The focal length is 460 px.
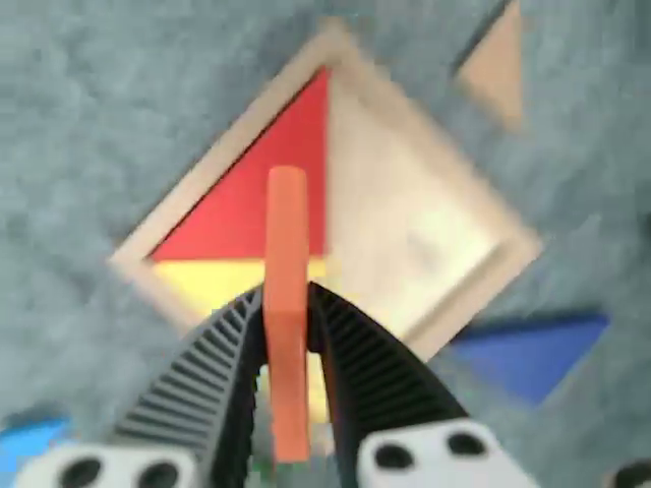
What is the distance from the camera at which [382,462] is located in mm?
74

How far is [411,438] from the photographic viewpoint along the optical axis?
74 mm

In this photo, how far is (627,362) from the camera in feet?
0.596

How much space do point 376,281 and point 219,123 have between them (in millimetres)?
81

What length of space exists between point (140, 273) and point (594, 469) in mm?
204

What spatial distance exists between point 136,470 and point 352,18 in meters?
0.145

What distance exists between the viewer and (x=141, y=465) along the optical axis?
0.069 meters

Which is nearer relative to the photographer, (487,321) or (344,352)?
(344,352)

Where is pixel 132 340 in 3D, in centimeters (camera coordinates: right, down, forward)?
(-7.4, 4.1, 18.8)

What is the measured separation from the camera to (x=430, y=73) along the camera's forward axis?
16.1cm

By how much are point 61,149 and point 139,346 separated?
3.19 inches

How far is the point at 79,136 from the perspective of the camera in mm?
168

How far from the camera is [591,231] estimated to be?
170 mm

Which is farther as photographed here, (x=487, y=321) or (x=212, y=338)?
(x=487, y=321)

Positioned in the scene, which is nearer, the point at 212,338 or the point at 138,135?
the point at 212,338

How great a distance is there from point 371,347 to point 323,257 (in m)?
0.071

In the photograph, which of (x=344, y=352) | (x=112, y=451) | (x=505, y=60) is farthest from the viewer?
(x=505, y=60)

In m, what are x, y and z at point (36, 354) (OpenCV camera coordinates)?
(-0.114, 0.047, 0.190)

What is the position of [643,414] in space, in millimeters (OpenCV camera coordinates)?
(134, 72, 188)

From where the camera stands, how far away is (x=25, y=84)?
16.3 cm

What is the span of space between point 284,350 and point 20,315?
13.3 centimetres

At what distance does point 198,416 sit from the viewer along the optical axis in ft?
0.270

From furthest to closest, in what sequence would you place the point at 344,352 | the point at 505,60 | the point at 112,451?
the point at 505,60 > the point at 344,352 > the point at 112,451
